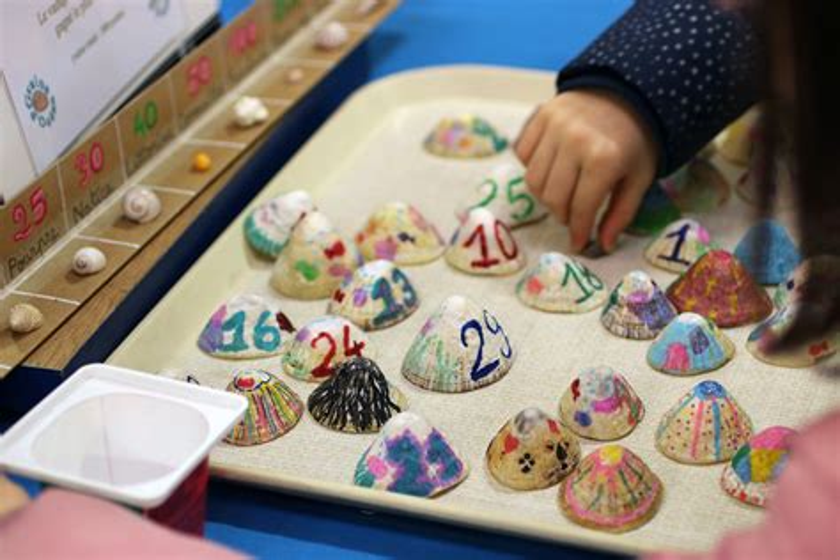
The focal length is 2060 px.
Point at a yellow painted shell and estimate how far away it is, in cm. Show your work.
Pixel: (532, 451)
Edge pixels: (486, 459), (578, 442)
Apparent size = sqrt((578 - 486)**2 + (459 - 442)**2) = 94 px
Actual size ~ 4.1 cm
Depth = focal length * actual size / apparent size = 2060 * 4.1 / 94 = 89.9 cm
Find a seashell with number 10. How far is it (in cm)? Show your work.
Pixel: (484, 247)
Edge pixels: (456, 233), (523, 264)
Apparent size = sqrt((523 - 456)**2 + (264 - 233)**2) = 74 px
Actual size ~ 3.8 cm
Depth = focal length * actual size / apparent size = 2060 * 3.8 / 74 = 105.8 cm
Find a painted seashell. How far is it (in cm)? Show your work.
Pixel: (410, 459)
Edge pixels: (360, 458), (465, 461)
Apparent size = sqrt((465 - 360)**2 + (461 - 458)**2) = 105 px
Actual size ~ 4.6 cm
Depth = focal length * actual size / apparent size = 2060 * 4.6 / 105 = 90.2 cm
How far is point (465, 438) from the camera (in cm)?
93.5
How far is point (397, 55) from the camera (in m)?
1.348
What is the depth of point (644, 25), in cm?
110.7
